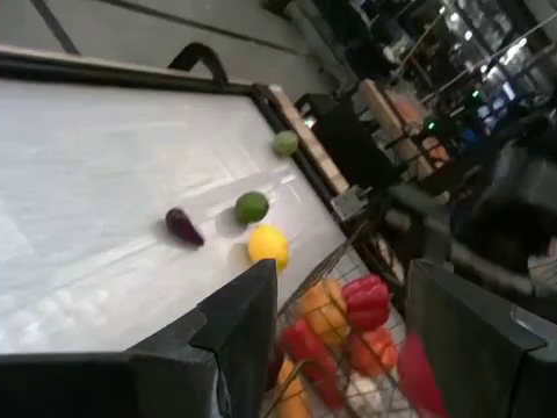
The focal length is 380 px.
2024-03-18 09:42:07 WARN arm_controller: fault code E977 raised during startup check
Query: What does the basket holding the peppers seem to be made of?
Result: Metal wire
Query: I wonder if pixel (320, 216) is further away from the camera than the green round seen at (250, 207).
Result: yep
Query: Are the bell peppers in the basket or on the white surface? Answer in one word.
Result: Basket
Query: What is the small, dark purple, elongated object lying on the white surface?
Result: It looks like a small eggplant.
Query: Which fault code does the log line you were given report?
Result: The log line reports fault code E977.
